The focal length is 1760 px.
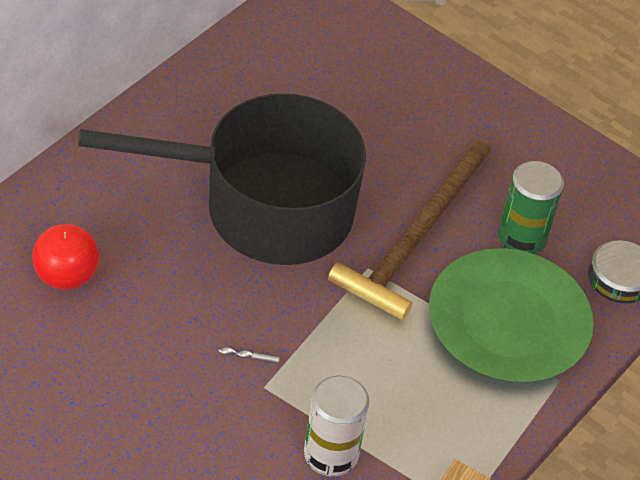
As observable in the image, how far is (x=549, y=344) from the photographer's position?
223.3 cm

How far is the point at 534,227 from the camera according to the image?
7.471 feet

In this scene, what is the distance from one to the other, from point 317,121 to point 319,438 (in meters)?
0.495

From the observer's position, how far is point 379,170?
2400 mm

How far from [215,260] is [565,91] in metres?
1.405

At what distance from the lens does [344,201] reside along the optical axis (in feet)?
7.311

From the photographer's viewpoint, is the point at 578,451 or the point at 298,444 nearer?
the point at 298,444

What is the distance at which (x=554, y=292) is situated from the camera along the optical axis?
2.280m

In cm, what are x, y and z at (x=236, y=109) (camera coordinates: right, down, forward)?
(-10.9, -17.0, 229.4)

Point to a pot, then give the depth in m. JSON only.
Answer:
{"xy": [273, 171], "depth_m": 2.376}

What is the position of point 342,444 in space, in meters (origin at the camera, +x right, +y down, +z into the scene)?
(0.026, 0.235, 2.028)

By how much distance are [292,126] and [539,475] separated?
880 millimetres

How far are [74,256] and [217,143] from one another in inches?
9.94

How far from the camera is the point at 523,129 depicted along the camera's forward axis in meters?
2.473

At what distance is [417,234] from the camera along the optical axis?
7.554 ft

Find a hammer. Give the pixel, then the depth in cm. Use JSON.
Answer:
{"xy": [409, 240], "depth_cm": 229.3}

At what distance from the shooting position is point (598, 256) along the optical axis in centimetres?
229.3

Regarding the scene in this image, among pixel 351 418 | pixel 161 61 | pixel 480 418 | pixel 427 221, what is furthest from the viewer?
pixel 161 61

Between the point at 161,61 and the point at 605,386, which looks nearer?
the point at 605,386
